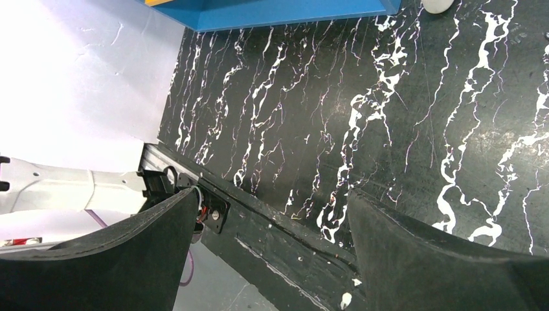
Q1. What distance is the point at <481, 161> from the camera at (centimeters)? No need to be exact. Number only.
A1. 30

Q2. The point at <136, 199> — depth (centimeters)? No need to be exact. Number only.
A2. 49

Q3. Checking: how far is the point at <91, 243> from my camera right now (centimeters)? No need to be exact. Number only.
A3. 7

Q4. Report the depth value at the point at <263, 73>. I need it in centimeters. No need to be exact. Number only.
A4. 54

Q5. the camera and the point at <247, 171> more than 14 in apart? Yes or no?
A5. Yes

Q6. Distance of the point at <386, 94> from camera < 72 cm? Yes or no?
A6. Yes

